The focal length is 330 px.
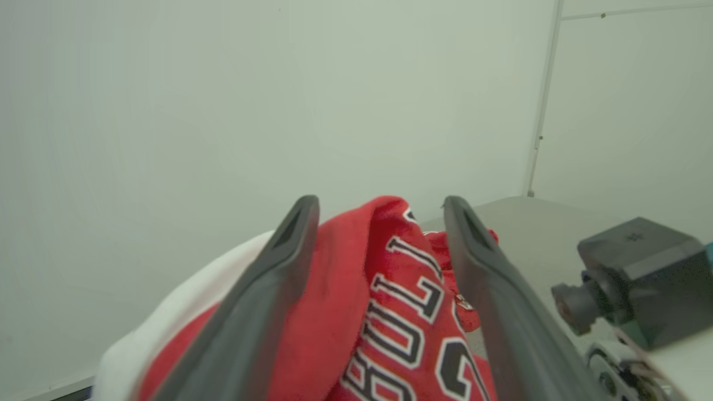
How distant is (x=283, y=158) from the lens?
2.738ft

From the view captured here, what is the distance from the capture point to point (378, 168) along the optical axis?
1.051 meters

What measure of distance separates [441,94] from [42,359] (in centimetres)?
123.8

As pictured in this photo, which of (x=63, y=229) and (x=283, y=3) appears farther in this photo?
(x=283, y=3)

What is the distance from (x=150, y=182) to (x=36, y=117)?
0.202m

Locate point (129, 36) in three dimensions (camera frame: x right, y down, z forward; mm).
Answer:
(-399, -288, 569)

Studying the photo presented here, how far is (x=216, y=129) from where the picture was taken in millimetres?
712

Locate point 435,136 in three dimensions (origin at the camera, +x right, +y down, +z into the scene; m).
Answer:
(0.294, -0.237, 1.187)

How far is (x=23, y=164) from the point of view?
1.745 feet

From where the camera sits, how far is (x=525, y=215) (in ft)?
2.999

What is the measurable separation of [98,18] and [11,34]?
0.122 metres

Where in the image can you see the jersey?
[375,332]

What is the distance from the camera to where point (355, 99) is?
921 millimetres

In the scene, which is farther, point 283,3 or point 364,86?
point 364,86

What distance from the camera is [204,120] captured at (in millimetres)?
691

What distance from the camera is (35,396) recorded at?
0.625 m

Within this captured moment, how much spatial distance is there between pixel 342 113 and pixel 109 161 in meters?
0.538

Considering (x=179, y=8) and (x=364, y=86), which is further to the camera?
(x=364, y=86)
